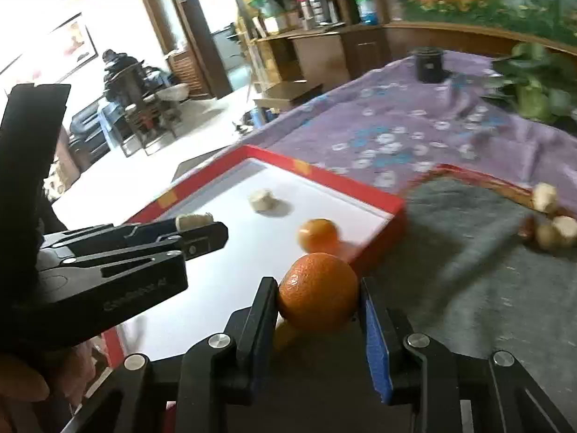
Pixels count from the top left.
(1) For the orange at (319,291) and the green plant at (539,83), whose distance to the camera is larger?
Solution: The green plant.
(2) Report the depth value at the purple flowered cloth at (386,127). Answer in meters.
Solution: Approximately 0.389 m.
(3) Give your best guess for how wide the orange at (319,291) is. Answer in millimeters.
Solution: Approximately 31 mm.
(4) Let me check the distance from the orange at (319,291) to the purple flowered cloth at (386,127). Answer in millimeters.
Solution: Approximately 339 mm.
